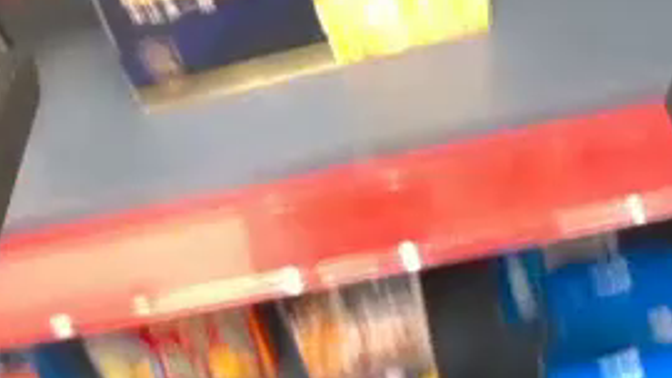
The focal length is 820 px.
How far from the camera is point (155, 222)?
313 mm

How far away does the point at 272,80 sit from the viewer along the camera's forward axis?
0.346 meters

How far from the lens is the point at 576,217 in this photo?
334mm

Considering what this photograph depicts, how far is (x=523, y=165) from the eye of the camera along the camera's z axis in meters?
0.319

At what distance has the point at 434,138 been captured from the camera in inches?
12.31

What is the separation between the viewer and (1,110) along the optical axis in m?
0.105

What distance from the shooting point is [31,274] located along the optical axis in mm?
321

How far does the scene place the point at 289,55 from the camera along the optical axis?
1.149 feet

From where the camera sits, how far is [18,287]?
32.3 centimetres
